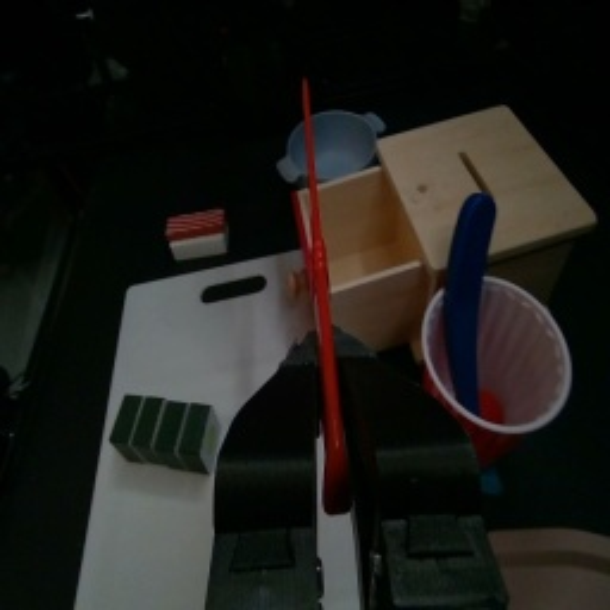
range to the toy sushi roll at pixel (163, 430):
13 inches
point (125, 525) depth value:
13 inches
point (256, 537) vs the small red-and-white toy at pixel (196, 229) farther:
The small red-and-white toy at pixel (196, 229)
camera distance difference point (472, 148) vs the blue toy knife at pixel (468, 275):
4 inches
